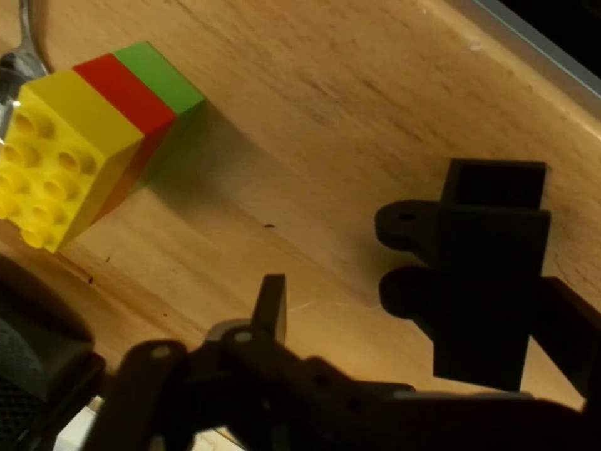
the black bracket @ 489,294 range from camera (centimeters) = 15.1
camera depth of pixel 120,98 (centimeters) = 15.8
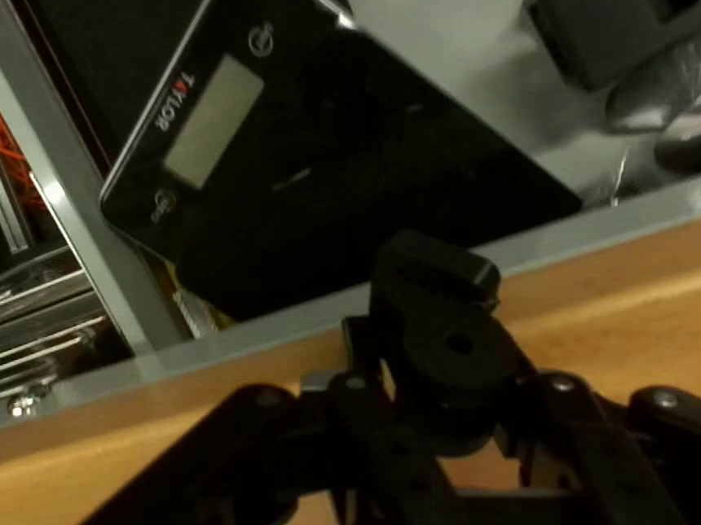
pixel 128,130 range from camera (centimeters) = 29.0
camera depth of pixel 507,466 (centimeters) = 18.0
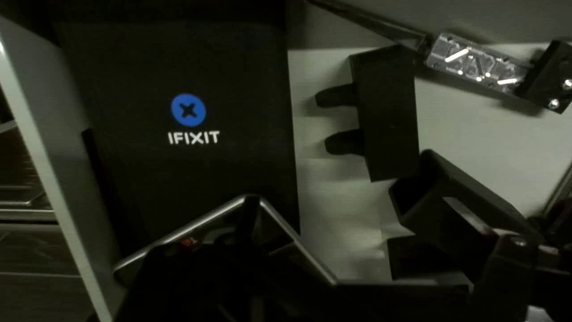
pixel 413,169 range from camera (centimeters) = 20.2
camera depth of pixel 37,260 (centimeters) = 39.3
